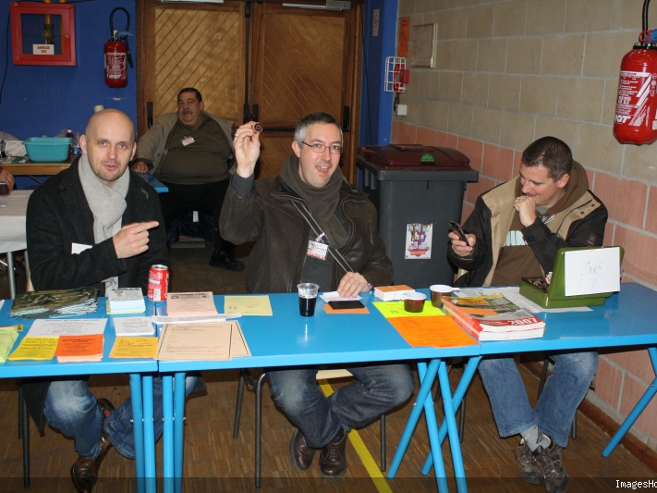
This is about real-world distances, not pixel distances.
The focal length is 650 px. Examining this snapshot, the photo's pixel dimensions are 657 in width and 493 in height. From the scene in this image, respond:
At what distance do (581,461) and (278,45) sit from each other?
14.9 ft

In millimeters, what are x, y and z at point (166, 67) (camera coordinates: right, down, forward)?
(-1455, -1614, 5861)

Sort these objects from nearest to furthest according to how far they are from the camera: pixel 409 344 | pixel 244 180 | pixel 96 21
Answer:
pixel 409 344, pixel 244 180, pixel 96 21

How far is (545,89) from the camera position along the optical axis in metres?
3.38

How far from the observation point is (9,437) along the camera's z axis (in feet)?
9.02

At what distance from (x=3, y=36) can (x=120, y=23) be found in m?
0.97

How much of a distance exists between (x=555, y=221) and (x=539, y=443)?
3.03 ft

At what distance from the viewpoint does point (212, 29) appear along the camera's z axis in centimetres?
586

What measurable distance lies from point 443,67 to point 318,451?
296 cm

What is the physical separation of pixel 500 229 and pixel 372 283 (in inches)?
26.5

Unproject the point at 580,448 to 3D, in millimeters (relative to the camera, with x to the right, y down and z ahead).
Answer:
(1109, 886, 2850)

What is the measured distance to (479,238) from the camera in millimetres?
2879

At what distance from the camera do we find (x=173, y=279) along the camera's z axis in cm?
496

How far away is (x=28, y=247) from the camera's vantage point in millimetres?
2298

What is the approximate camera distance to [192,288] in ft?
15.4

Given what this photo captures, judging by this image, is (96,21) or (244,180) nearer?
(244,180)

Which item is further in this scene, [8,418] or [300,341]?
[8,418]

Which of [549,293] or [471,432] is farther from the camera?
[471,432]

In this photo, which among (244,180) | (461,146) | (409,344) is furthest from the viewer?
(461,146)

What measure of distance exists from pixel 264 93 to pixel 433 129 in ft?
6.56

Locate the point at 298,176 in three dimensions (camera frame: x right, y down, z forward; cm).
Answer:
(-12, -28, 263)

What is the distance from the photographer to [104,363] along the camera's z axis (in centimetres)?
175

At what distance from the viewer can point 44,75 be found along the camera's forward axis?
5684 millimetres
